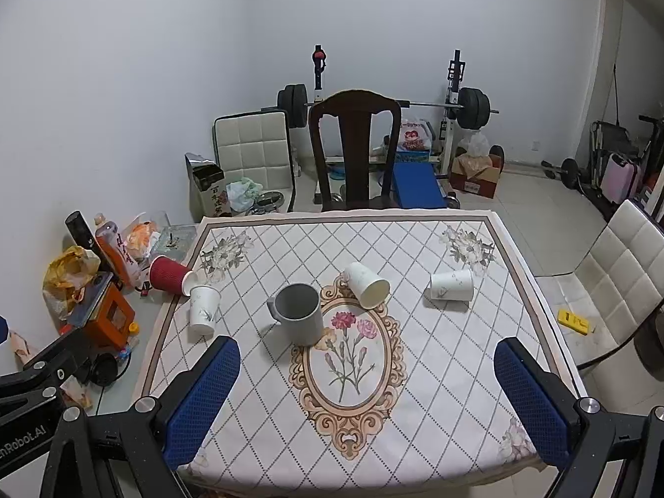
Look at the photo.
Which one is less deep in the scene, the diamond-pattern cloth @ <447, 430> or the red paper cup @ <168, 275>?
the diamond-pattern cloth
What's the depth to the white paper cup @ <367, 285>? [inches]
approx. 23.5 in
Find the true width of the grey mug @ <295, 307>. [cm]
approx. 8.3 cm
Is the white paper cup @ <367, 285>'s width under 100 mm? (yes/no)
yes
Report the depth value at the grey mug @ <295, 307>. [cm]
approx. 55.8 cm
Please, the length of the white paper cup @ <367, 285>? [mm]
approx. 103 mm
